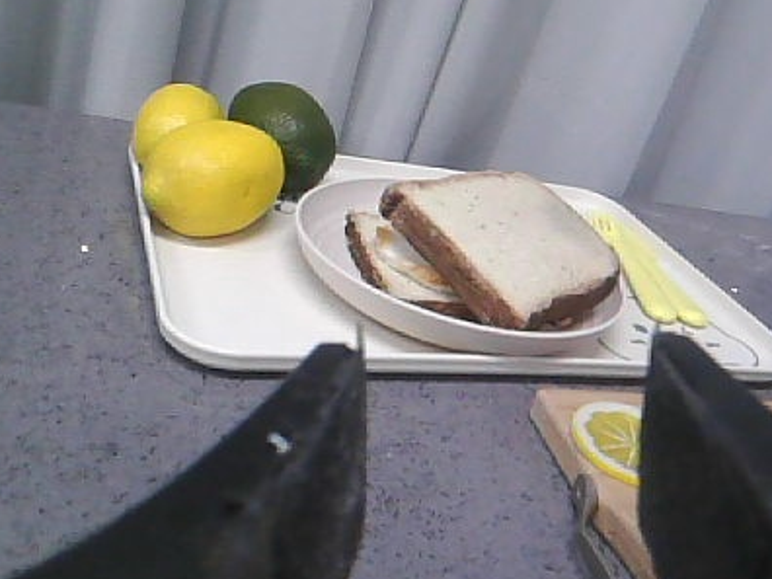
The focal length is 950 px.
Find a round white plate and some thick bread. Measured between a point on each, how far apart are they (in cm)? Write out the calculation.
Round white plate: pixel (324, 209), depth ≈ 58.2 cm
Thick bread: pixel (523, 258), depth ≈ 52.6 cm
Offset across the image ≈ 12.2 cm
Depth offset = 58.2 - 52.6 = 5.6 cm
Total distance = √(offset across the image² + depth offset²) = √(12.2² + 5.6²) = 13.4 cm
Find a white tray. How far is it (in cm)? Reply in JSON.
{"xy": [240, 305], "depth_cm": 48.0}
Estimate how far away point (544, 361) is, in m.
0.49
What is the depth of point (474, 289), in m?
0.49
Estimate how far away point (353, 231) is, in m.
0.56
